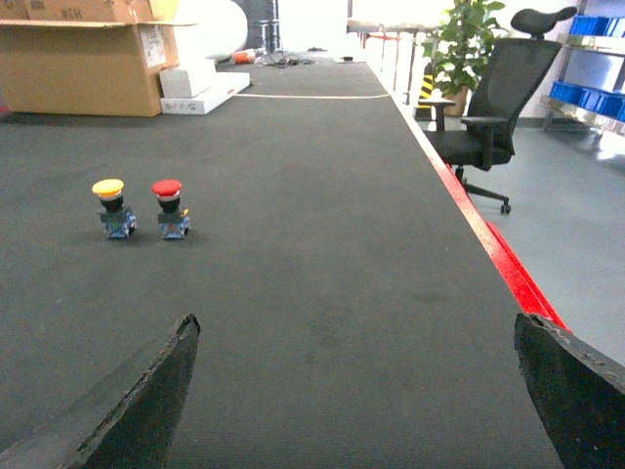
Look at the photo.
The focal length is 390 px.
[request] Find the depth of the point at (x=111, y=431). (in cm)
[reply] 6.5 cm
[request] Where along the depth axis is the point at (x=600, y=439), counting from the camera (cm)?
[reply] 7.4 cm
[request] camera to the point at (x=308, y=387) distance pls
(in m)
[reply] 0.350 m
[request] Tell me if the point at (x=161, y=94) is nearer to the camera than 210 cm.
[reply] yes
